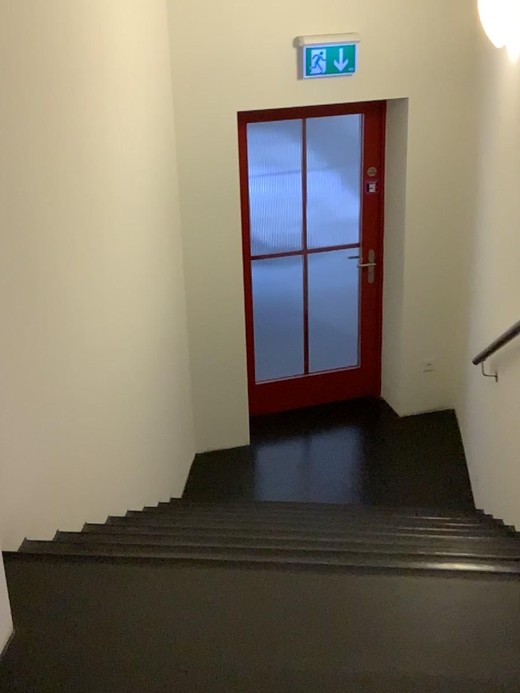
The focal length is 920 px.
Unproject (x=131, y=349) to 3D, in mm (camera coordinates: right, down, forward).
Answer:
(-546, 9, 3920)

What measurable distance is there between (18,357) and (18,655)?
0.90m

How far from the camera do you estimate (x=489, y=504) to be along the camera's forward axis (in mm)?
4455

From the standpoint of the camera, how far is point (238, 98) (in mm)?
4891

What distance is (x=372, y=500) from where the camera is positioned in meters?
4.70

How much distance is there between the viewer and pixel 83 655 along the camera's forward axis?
2.17 metres

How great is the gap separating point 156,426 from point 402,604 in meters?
2.33

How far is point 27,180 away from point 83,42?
2.44ft

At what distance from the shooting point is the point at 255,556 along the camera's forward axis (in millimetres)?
2592

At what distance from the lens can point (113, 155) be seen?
142 inches

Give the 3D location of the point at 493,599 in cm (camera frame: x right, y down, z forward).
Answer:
(57, 61, 230)

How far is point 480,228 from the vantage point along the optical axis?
4682 mm

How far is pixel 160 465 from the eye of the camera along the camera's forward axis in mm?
4623

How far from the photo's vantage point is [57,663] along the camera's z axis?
2151mm

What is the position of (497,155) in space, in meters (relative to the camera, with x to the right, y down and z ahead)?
(1.11, -0.89, 4.22)

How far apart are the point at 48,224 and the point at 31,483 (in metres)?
0.81
